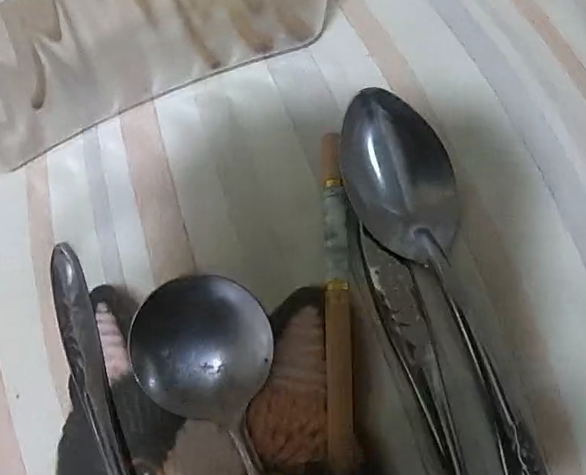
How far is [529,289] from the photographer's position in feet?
0.441

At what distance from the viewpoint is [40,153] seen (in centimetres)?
16.1

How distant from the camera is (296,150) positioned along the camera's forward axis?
0.507ft

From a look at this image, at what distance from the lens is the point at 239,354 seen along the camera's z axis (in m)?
0.117

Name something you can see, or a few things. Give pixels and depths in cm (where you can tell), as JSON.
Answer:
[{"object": "clear plastic basket", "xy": [73, 1]}, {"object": "round spoon", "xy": [200, 349], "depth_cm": 11.5}, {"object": "large oval spoon", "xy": [399, 178], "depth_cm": 13.3}, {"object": "wooden chopstick", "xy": [337, 335], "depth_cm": 12.6}]

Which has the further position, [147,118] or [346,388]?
[147,118]

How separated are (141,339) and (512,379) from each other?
111mm

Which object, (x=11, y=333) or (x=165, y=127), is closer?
(x=11, y=333)

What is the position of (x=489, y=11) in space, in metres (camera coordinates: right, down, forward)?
(0.087, -0.114, 0.184)

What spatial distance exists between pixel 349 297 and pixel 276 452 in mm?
50

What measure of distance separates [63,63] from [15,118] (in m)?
0.030

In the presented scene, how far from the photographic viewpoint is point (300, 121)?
6.25 inches

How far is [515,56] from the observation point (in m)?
0.173

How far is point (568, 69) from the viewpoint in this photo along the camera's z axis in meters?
0.172

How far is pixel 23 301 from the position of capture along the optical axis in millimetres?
140

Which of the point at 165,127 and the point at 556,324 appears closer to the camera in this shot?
the point at 556,324

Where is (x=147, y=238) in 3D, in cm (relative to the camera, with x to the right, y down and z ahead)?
(-4.7, -0.1, 14.5)

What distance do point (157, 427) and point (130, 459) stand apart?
0.046ft
